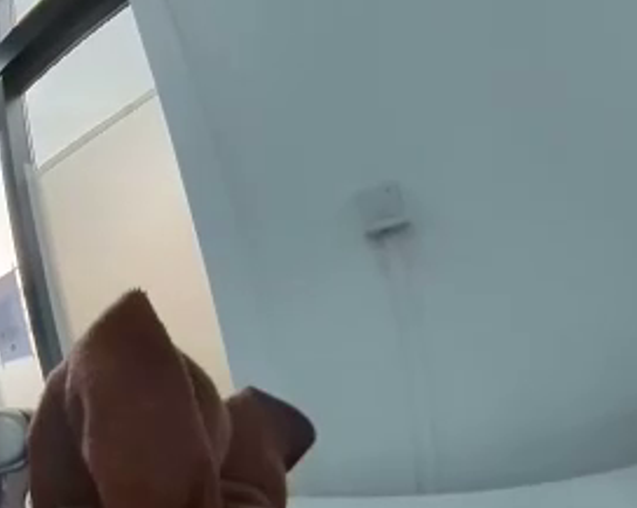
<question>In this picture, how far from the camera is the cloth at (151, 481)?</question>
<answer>about 6.8 centimeters</answer>
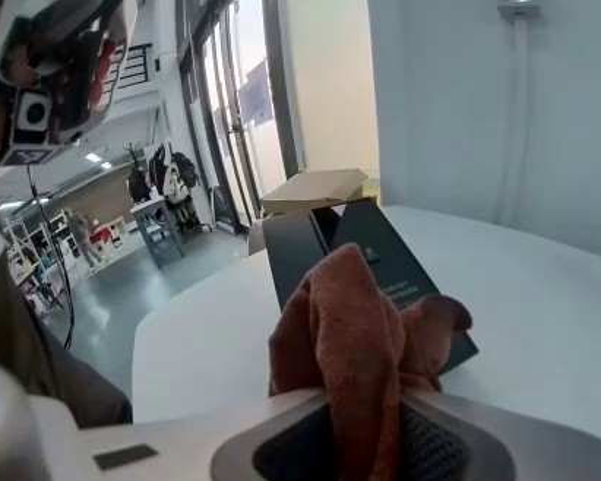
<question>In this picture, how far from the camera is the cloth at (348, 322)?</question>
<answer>about 8.7 centimeters</answer>
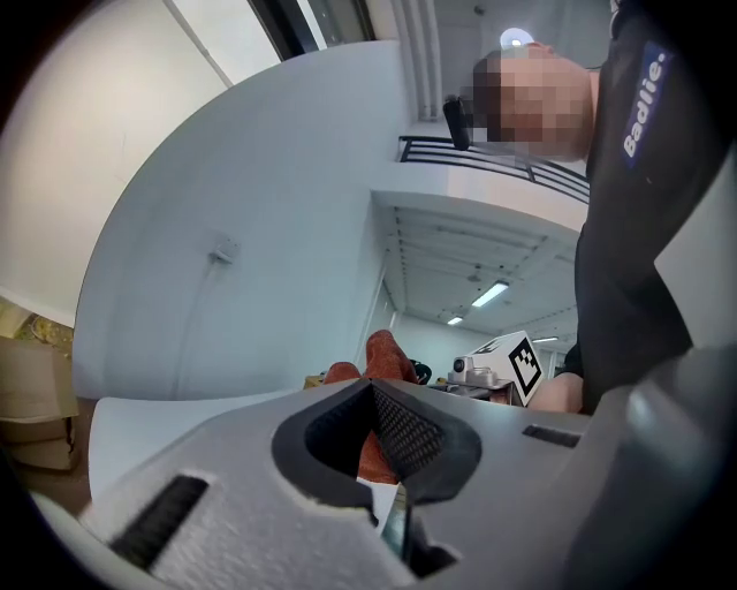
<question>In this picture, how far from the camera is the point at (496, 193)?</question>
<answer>about 117.8 centimeters</answer>
